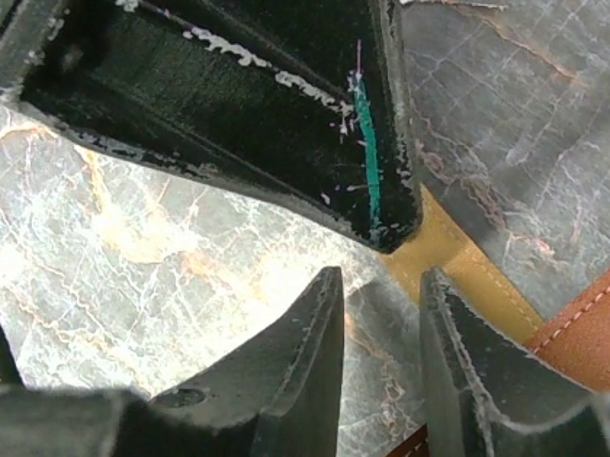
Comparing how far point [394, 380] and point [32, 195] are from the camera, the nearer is point [394, 380].
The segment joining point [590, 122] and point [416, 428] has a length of 9 centimeters.
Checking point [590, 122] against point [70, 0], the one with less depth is point [70, 0].
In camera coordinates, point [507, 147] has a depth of 15 centimeters.
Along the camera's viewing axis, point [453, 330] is 10 centimeters out.
